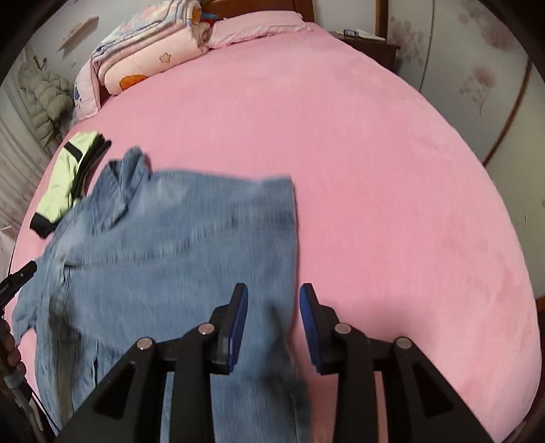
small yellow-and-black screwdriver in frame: No.
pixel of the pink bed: <375, 170>
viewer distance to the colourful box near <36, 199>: Not found.
